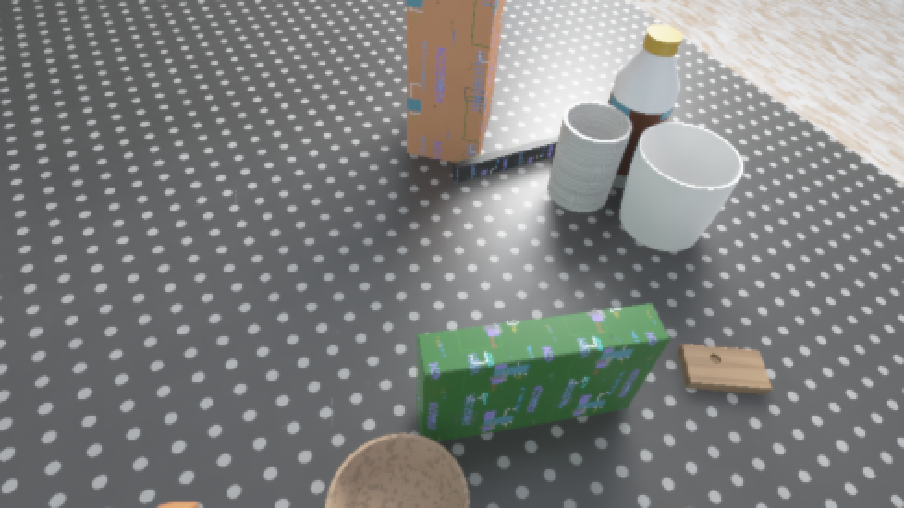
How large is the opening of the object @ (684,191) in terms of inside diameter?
About 8.3 centimeters.
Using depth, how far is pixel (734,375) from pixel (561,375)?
About 15.9 centimeters.
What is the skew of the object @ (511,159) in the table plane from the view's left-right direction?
About 26 degrees.
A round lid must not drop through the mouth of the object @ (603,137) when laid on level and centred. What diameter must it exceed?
About 5.4 centimeters.
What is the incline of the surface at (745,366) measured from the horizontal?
About 0 degrees.
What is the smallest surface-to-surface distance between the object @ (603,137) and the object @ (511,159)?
About 2.4 centimeters.
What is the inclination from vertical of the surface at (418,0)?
About 0 degrees.
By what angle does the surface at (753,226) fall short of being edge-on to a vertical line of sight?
About 90 degrees.
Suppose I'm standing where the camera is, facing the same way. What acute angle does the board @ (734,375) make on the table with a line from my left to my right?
About 4 degrees.
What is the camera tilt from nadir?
About 41 degrees.
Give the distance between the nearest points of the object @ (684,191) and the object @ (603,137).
About 0.9 centimeters.
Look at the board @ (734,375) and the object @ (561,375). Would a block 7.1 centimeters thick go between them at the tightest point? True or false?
False.
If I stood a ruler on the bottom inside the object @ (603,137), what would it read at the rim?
About 7.8 centimeters.
